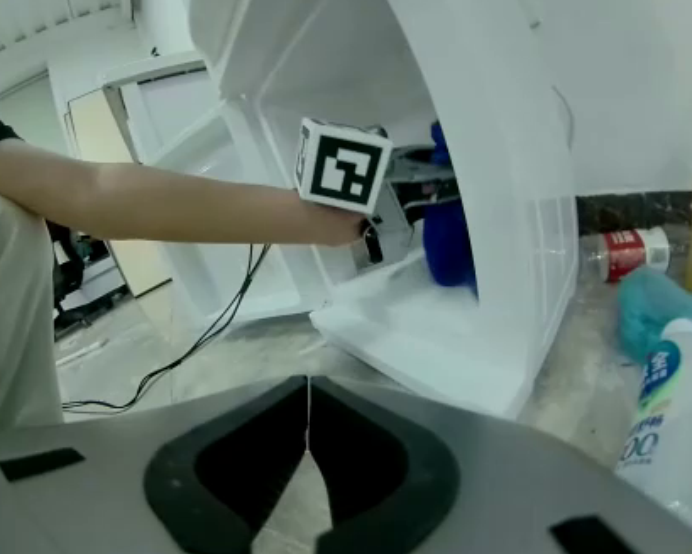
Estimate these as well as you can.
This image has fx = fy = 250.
<question>So how far away from us is the spot at pixel (166, 161) in this picture?</question>
<answer>13.5in</answer>
<question>From where this photo was taken, how far away is the spot at pixel (489, 293)?</question>
<answer>7.1in</answer>
<question>Where along the depth axis is the spot at pixel (202, 275), counting from the camera?</question>
<answer>19.7in</answer>
<question>Which object lies further away from the lens, the spot at pixel (161, 280) or the spot at pixel (515, 277)?</question>
<answer>the spot at pixel (161, 280)</answer>
<question>What is the distance between the camera and the spot at pixel (256, 144)?</question>
<answer>11.9in</answer>
